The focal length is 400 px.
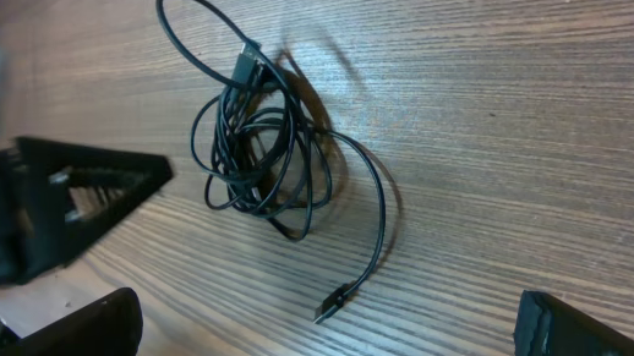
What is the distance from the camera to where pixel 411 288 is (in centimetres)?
24.8

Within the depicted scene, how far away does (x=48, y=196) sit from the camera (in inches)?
7.85

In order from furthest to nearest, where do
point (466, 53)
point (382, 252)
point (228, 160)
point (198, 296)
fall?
point (198, 296), point (228, 160), point (382, 252), point (466, 53)

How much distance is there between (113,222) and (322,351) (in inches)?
6.74

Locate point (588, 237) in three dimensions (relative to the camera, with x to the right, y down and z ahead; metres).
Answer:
(0.134, 0.030, 0.189)

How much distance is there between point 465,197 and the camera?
22.4 cm

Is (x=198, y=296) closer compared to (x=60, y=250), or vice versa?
(x=60, y=250)

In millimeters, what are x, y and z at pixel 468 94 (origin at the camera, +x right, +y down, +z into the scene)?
(86, -47, 220)

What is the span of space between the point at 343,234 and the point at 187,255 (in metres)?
0.182

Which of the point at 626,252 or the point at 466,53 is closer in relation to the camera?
the point at 626,252

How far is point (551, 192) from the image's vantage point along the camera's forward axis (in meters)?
0.197

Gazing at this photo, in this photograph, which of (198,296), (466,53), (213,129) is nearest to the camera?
(466,53)

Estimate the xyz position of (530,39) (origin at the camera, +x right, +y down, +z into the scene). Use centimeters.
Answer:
(11.2, -7.2, 19.8)

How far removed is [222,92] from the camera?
32.0 centimetres

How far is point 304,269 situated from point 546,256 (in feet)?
0.541

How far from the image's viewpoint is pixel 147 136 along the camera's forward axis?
1.377ft

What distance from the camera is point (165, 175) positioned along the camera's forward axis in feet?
0.811

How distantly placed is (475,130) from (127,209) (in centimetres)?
20.1

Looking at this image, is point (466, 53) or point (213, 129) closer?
point (466, 53)

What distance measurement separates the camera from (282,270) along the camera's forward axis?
1.033 feet

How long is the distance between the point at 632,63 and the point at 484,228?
4.20 inches

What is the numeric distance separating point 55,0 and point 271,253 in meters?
0.489

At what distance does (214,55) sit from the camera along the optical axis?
349 millimetres
